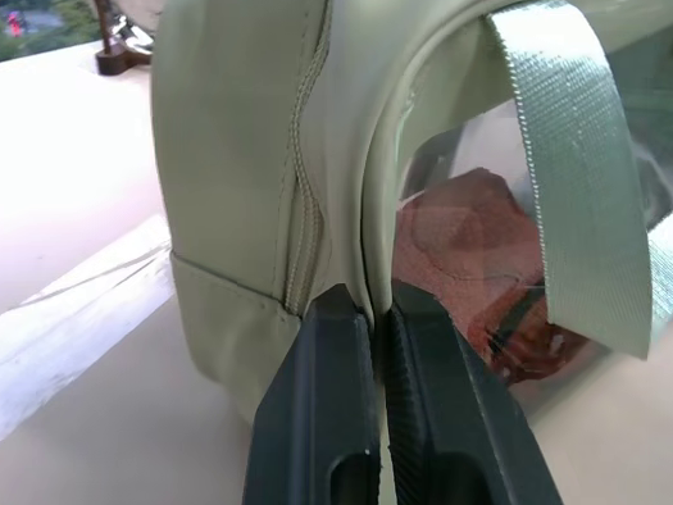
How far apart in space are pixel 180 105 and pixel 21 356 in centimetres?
16.1

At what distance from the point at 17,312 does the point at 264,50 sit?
0.207 m

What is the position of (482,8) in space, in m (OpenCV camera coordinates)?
(0.024, -0.041, 0.086)

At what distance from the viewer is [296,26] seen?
4.08 inches

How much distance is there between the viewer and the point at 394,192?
8.2 cm

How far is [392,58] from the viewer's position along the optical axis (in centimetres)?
7.9

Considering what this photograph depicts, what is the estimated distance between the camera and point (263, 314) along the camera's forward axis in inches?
5.34

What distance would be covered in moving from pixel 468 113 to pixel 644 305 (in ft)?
0.171

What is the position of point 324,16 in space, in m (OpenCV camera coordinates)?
(-0.002, -0.045, 0.098)

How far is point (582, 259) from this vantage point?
0.322 ft

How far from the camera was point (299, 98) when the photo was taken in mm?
104

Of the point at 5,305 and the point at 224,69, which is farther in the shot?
the point at 5,305

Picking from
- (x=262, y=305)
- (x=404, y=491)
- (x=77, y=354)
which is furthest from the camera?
(x=77, y=354)

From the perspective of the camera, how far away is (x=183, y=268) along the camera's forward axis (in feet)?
0.504

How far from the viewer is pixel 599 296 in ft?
0.330

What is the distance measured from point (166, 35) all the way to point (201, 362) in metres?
0.101

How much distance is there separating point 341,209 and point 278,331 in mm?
62

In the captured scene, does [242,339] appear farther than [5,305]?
No

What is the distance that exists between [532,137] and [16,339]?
0.785ft

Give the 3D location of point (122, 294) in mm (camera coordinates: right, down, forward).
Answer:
(-111, 22, 259)

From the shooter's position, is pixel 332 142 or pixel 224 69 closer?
pixel 332 142

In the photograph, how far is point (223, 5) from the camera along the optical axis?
4.58 inches

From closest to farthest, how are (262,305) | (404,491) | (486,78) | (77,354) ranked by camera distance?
(404,491) < (486,78) < (262,305) < (77,354)
